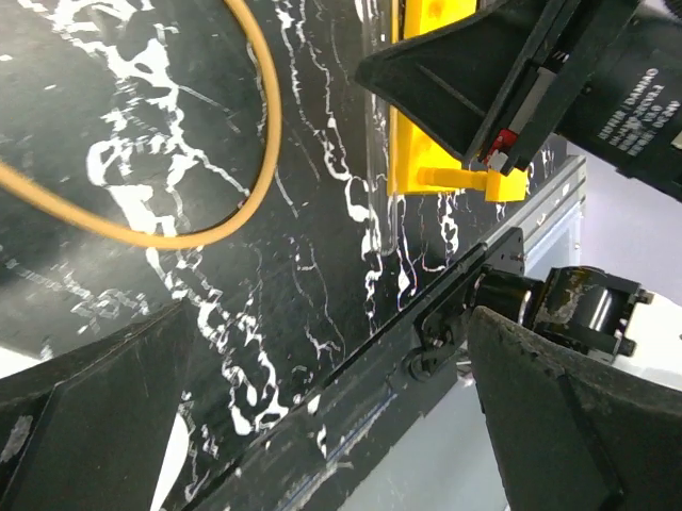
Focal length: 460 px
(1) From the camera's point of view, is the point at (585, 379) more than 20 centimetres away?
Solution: No
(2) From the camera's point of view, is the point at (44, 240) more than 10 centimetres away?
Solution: Yes
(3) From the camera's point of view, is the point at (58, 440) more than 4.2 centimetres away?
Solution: Yes
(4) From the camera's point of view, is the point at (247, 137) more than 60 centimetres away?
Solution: No
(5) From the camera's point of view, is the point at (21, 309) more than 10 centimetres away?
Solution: Yes
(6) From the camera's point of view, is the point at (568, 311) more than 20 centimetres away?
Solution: Yes
